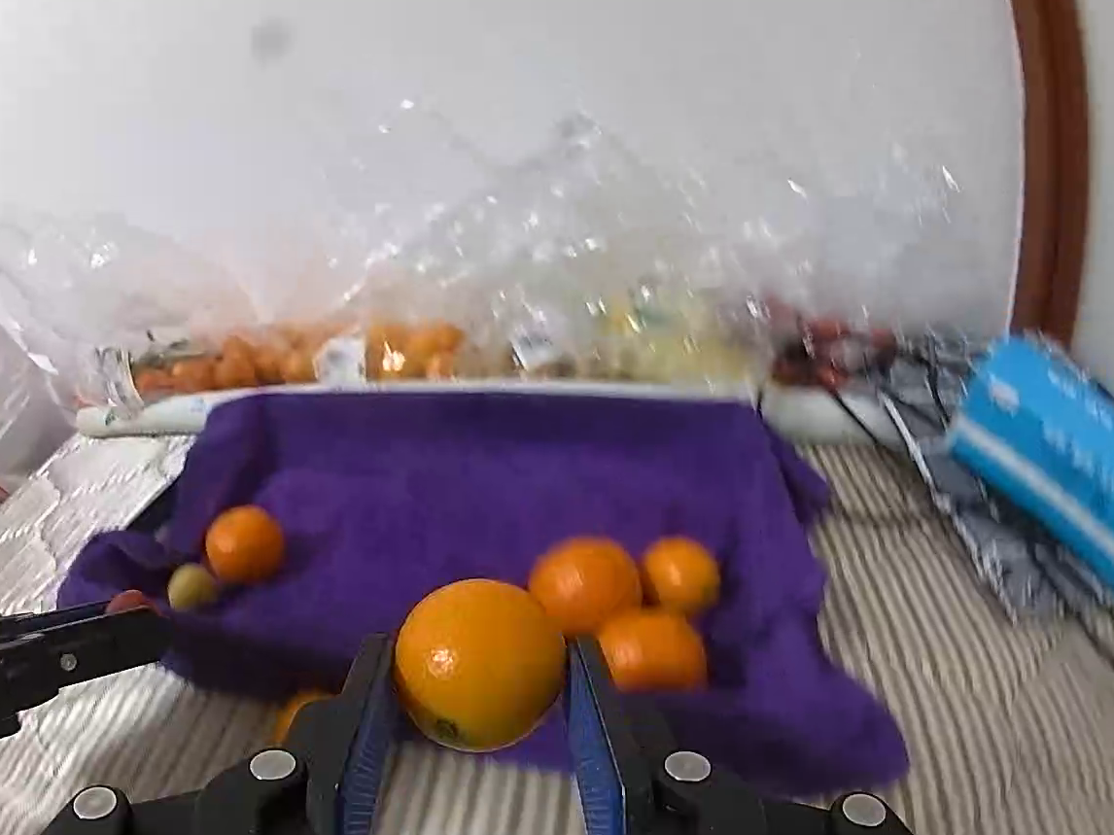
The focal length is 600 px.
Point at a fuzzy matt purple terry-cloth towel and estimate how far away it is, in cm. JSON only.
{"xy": [400, 494], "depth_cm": 34.0}
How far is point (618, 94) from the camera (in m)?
0.391
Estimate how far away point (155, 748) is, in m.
0.216
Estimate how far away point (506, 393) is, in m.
0.358
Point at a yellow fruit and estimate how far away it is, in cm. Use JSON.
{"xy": [476, 656], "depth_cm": 10.4}
